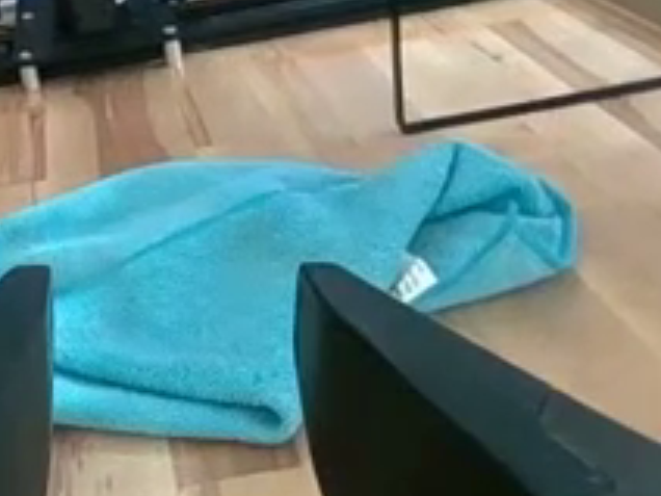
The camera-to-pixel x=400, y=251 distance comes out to 0.441 m.
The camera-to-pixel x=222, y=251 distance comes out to 0.438 m.
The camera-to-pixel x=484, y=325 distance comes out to 0.429 m.
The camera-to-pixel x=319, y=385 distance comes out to 0.101 m.
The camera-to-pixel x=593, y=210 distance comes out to 0.504 m.
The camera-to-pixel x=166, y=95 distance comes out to 0.679 m.
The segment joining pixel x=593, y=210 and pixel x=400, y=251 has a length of 0.111 m.
